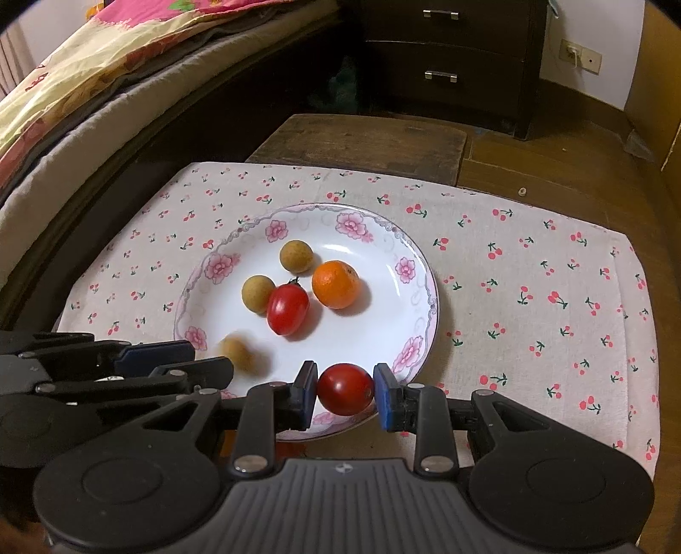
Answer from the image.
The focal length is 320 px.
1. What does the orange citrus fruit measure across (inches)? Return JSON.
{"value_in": 1.3}
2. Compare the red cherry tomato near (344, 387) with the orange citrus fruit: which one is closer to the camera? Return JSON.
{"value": "red cherry tomato"}
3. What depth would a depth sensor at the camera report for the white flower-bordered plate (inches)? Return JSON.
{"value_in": 8.7}
